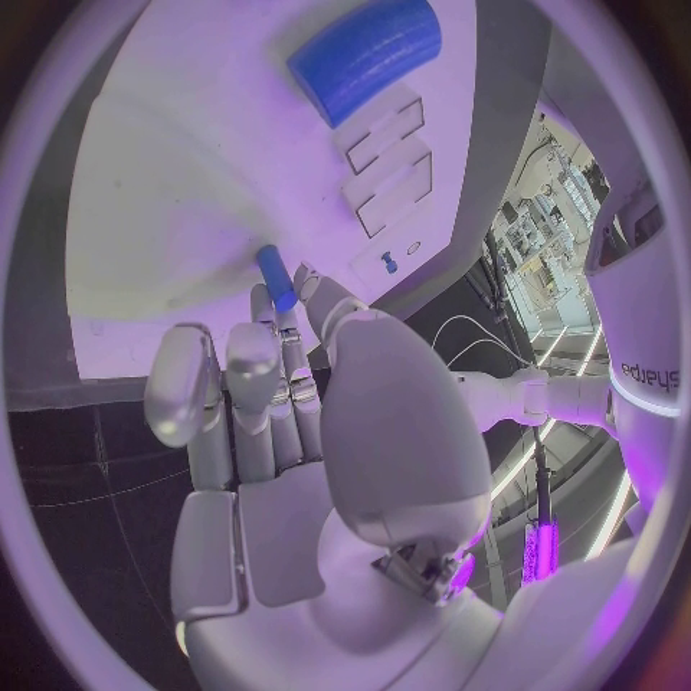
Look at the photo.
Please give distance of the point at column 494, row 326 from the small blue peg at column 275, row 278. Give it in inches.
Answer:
32.3 in
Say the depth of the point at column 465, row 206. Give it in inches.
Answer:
8.7 in
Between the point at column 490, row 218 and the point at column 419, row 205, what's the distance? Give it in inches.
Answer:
10.9 in
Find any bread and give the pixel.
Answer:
not found
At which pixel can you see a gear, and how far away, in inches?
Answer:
not in frame
